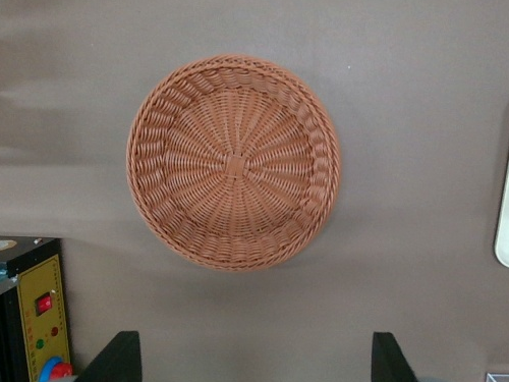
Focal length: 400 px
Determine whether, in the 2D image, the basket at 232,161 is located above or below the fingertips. above
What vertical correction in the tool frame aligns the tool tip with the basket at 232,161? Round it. up by 6 centimetres
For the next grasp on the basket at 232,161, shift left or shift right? left
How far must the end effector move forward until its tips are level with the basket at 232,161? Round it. about 43 centimetres
